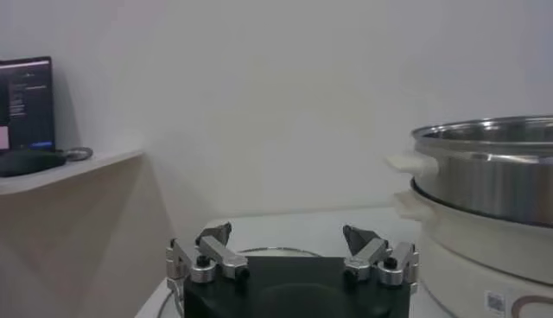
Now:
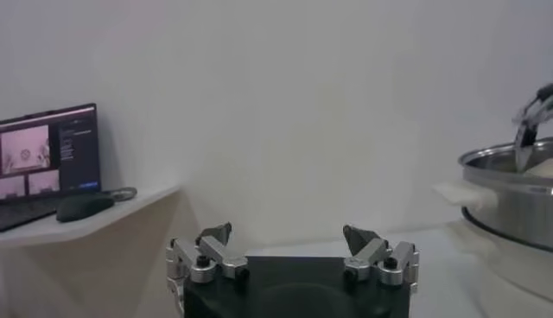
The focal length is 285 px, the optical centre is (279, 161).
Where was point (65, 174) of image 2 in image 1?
[15, 131]
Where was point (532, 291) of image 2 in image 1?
[460, 253]
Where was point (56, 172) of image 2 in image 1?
[5, 129]
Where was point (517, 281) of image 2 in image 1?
[449, 245]
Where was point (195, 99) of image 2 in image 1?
[161, 61]
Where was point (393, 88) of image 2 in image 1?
[363, 63]
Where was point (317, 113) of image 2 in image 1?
[286, 84]
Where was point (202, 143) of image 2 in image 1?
[167, 107]
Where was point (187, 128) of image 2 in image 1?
[151, 90]
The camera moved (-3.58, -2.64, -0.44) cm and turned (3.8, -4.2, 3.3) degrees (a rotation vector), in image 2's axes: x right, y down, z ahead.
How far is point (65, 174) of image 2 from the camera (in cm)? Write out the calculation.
Same point in image 1: (15, 131)
Lens distortion: small
Corrected for the turn = (15, 131) rotated by (-3.8, 4.2, -3.3) degrees = (51, 165)
Disparity in x = 51 - 65 = -14 px
Pixels from centre = 51 - 279 = -228 px
Depth = (focal length × move right - pixels from centre × move ahead) / disparity = (285 × (-3.58) - (-228) × (-0.44)) / (-14) = (-1020.3 - 100.32) / (-14) = -1120.62 / (-14) = 80.0 cm
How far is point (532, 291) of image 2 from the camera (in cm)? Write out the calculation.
Same point in image 1: (460, 253)
Lens distortion: small
Corrected for the turn = (460, 253) rotated by (-3.8, 4.2, -3.3) degrees = (502, 268)
Disparity in x = 502 - 532 = -30 px
Pixels from centre = 502 - 279 = 223 px
Depth = (focal length × move right - pixels from centre × move ahead) / disparity = (285 × (-3.58) - 223 × (-0.44)) / (-30) = (-1020.3 - (-98.12)) / (-30) = -922.18 / (-30) = 30.7 cm
